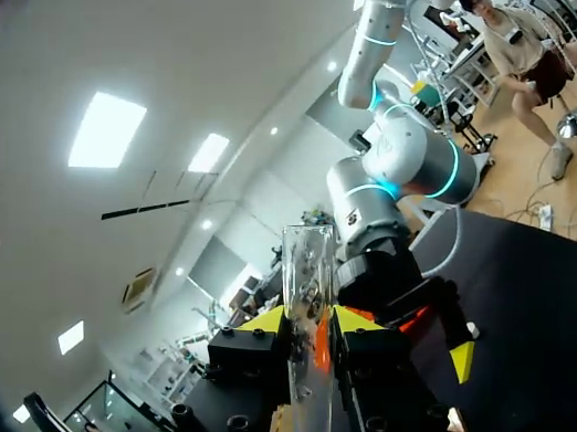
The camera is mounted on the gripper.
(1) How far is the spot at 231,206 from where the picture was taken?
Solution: About 5.46 m.
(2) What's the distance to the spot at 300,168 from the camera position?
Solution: About 5.16 m.
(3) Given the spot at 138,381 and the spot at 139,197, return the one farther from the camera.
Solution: The spot at 138,381.
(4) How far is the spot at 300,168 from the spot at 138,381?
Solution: About 5.58 m.
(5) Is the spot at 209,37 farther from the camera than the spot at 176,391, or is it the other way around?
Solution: The spot at 176,391.
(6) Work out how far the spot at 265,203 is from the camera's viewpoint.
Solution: About 5.38 m.
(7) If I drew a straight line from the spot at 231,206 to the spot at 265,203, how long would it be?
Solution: About 0.84 m.
